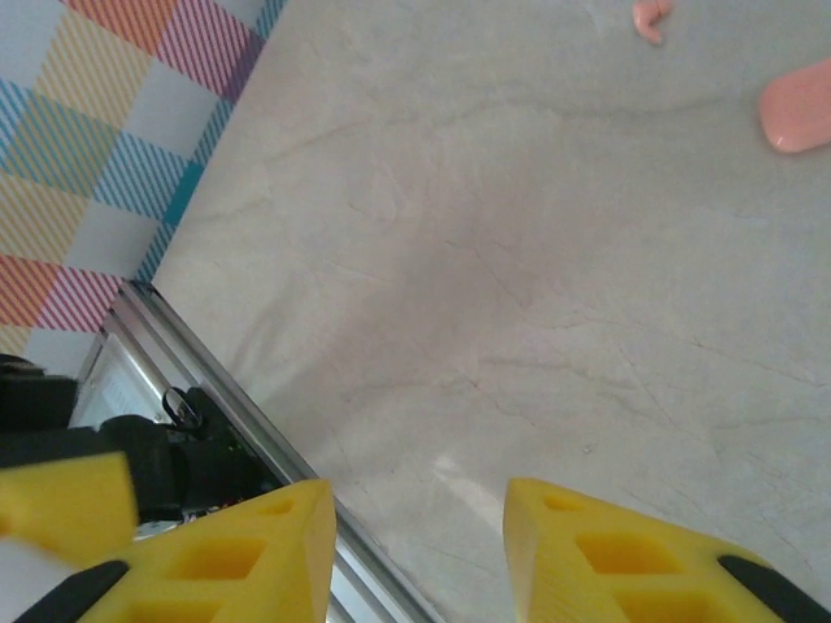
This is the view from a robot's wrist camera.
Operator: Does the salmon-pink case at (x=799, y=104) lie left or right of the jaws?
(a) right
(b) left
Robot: (a)
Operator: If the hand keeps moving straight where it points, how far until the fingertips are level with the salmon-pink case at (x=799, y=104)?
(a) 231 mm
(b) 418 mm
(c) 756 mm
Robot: (a)
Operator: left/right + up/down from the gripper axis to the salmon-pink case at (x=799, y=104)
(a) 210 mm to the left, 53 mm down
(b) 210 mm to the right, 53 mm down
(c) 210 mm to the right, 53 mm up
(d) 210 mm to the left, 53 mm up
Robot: (c)
